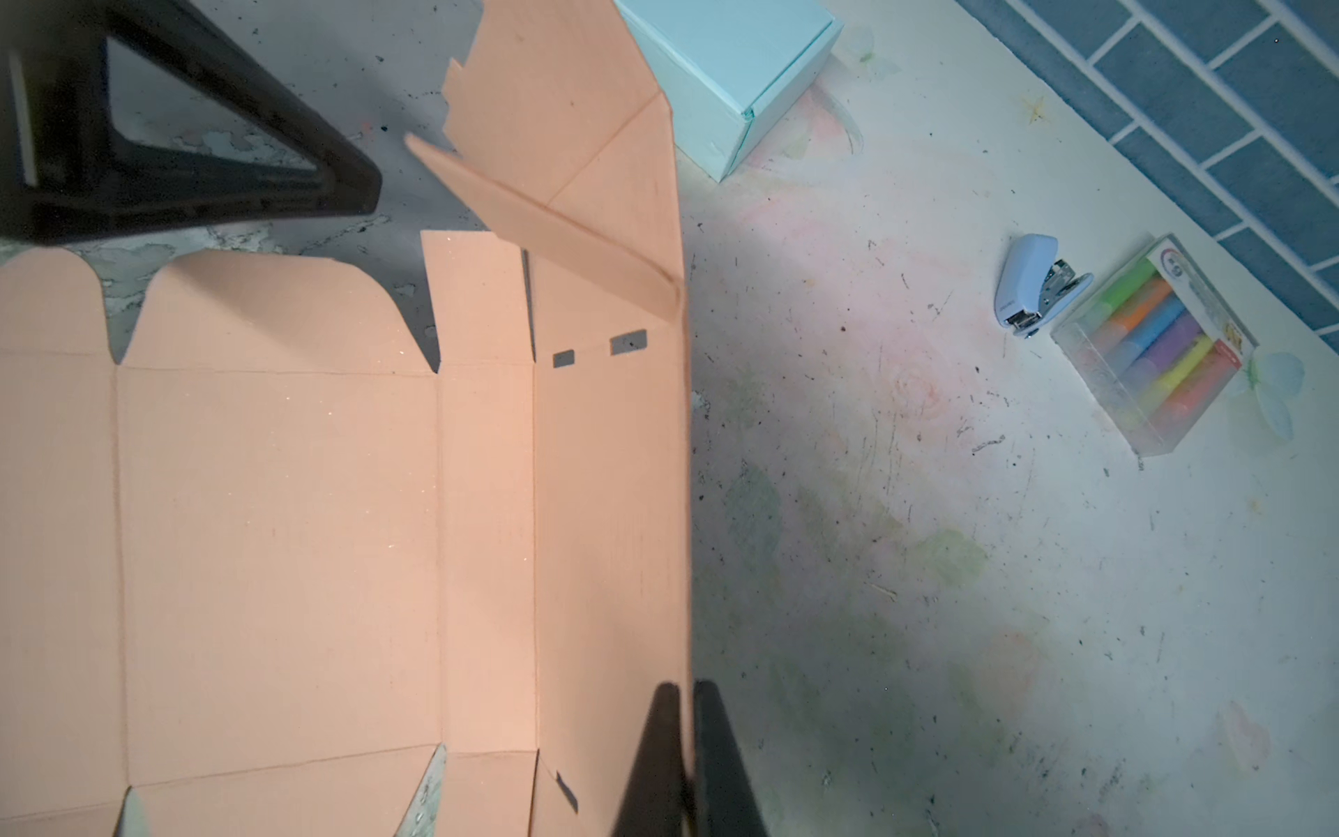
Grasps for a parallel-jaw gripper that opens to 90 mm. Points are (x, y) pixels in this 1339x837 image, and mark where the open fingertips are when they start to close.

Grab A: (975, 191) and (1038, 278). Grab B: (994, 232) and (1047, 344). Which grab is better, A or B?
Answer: B

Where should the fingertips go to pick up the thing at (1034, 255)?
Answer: [[992, 243], [1050, 338]]

